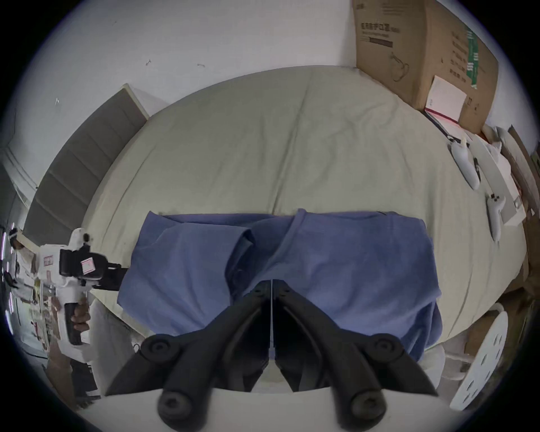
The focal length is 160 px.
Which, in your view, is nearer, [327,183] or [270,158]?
[327,183]

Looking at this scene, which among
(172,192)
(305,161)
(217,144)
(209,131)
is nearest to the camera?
(305,161)

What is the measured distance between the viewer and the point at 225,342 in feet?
0.14

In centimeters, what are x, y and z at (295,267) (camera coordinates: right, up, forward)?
(2.8, -5.6, 16.9)

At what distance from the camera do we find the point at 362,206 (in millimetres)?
195

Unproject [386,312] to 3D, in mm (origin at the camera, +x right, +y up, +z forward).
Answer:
(133, -109, 128)

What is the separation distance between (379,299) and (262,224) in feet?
0.56

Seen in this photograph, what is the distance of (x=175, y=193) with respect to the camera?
282 mm

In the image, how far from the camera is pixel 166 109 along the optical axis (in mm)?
765

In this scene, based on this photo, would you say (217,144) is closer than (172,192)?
No

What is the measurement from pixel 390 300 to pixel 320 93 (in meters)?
0.53

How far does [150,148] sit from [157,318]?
1.877 feet

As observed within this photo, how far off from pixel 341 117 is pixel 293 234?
11.88 inches

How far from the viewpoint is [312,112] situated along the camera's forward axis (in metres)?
0.32

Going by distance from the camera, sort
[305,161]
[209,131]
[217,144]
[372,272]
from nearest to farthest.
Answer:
[372,272] < [305,161] < [217,144] < [209,131]

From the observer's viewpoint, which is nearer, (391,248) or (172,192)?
(391,248)

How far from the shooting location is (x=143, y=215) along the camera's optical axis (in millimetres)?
281

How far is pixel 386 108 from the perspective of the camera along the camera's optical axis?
0.997ft

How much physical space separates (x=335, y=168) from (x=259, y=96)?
1.319 feet

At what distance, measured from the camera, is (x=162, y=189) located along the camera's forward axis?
0.989 ft

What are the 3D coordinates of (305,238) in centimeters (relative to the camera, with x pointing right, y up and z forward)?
(4.2, -2.7, 18.4)

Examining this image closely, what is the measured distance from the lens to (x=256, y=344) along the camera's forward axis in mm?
65

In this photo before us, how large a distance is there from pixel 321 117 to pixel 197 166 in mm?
294
